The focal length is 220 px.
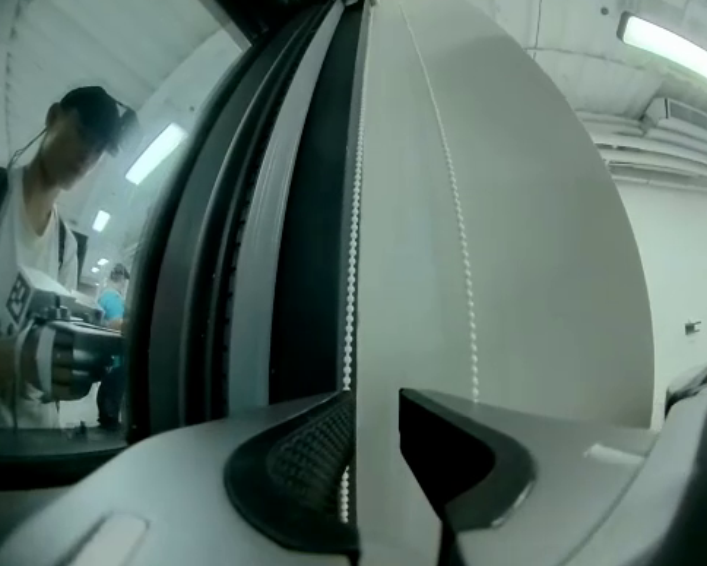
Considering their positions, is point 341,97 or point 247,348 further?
point 341,97

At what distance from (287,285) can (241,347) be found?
5.1cm

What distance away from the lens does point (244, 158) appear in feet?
0.462

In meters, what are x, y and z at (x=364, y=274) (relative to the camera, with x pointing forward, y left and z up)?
(0.179, -0.009, 0.007)

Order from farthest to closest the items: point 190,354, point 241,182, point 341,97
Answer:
1. point 341,97
2. point 241,182
3. point 190,354

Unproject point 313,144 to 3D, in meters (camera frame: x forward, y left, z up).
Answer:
(0.177, 0.037, 0.122)

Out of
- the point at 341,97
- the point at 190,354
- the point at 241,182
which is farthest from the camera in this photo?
the point at 341,97

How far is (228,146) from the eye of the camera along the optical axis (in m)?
0.146

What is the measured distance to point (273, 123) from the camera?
0.468 ft

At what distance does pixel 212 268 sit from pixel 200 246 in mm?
19

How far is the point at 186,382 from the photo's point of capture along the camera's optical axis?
108 millimetres

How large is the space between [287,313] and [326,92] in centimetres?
22.9

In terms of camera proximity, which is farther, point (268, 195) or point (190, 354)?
point (268, 195)

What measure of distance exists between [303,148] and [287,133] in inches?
1.06

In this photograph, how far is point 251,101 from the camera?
0.517 ft

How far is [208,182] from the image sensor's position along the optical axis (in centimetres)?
14.3

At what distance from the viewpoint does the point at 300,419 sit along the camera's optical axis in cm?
7.0

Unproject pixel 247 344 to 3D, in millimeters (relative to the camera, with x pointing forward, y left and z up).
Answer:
(119, 61, -35)

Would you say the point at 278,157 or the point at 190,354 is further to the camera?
the point at 278,157

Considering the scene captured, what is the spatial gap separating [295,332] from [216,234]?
8.0 cm

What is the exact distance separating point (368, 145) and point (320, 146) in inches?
2.52

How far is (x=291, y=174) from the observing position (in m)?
0.159

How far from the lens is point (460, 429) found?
56mm
